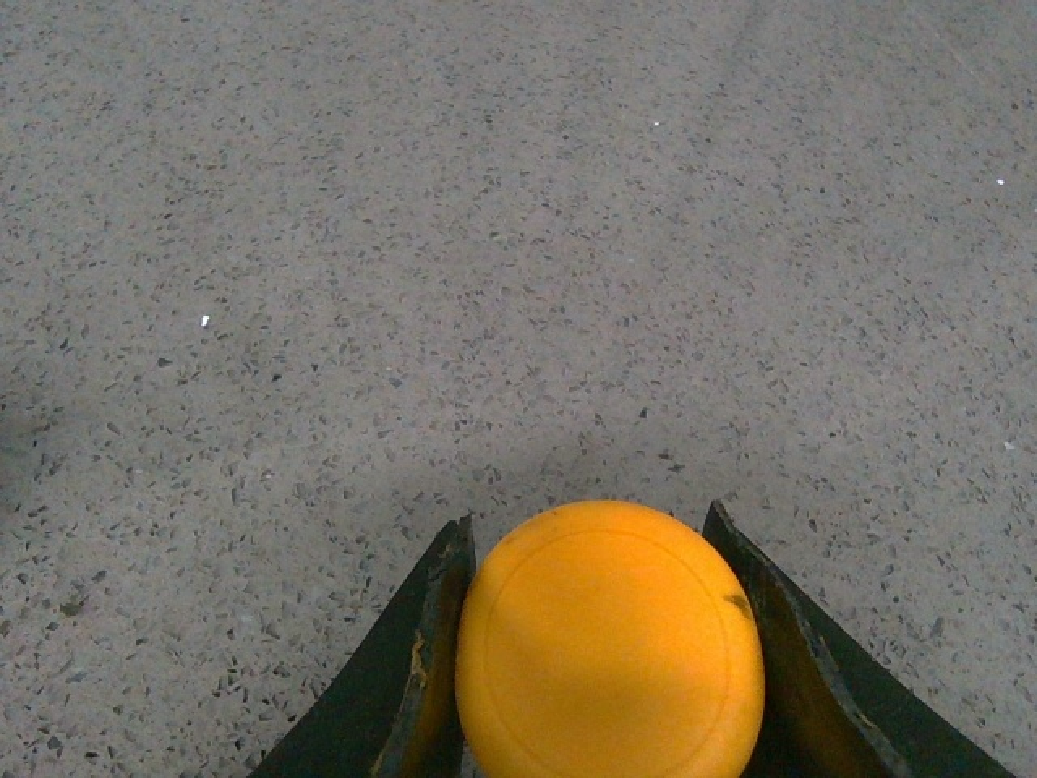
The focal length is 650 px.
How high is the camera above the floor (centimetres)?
15.3
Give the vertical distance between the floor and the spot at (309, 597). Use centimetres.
0.0
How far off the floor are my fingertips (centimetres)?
5.6
